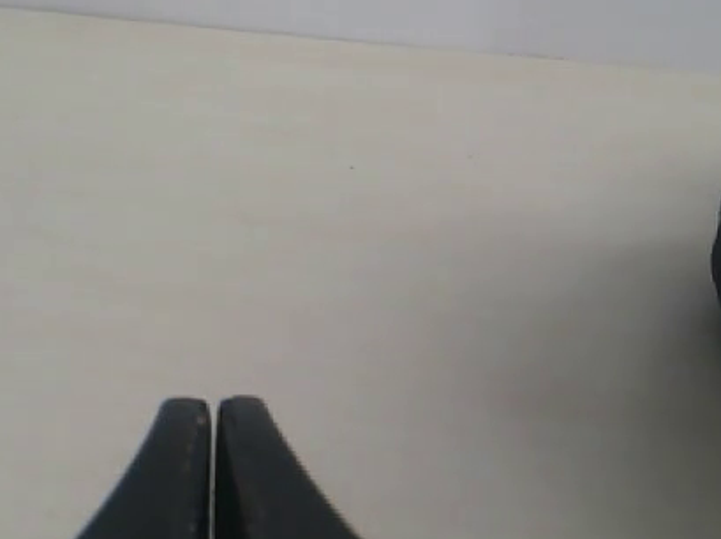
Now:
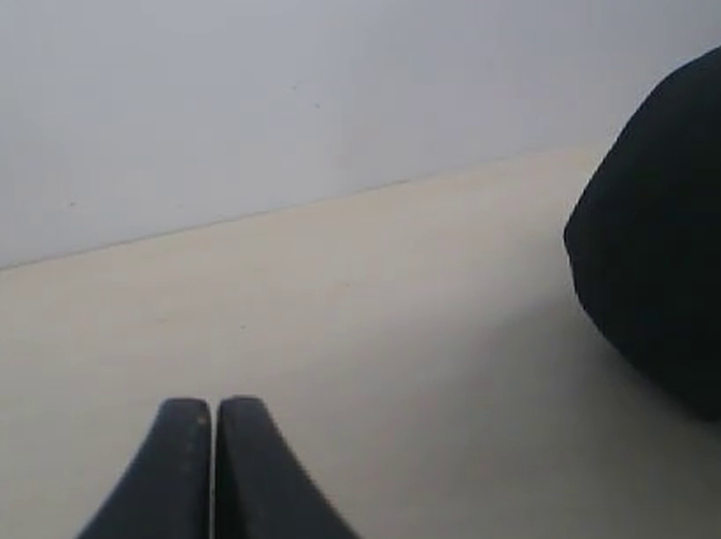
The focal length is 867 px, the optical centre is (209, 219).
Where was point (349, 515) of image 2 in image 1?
[409, 392]
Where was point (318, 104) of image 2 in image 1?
out of view
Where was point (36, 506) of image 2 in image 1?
[114, 275]
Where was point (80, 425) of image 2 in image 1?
[170, 209]
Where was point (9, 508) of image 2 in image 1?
[89, 268]
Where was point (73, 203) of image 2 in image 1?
out of view
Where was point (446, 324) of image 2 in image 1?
[561, 232]
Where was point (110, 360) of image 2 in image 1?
[212, 151]
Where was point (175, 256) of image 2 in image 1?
[301, 59]
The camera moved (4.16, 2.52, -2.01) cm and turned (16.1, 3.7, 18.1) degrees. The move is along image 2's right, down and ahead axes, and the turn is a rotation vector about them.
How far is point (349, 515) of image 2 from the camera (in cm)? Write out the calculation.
Match in image 1: (409, 392)
Lens distortion: small
With the camera's turn undone = (409, 392) rotated by (-16.1, -3.7, -18.1) degrees = (454, 588)
Parallax in x = 454 - 349 = 105 px
Pixels from centre = 454 - 209 = 245 px
Depth = (focal length * move right - pixels from centre * move ahead) / parallax = (867 * 4.16 - 245 * (-2.01)) / 105 = (3606.72 - (-492.45)) / 105 = 4099.17 / 105 = 39.0 cm
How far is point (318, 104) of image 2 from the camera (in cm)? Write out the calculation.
Match in image 1: out of view, so can't triangulate
Depth by eye ~ 68.1 cm
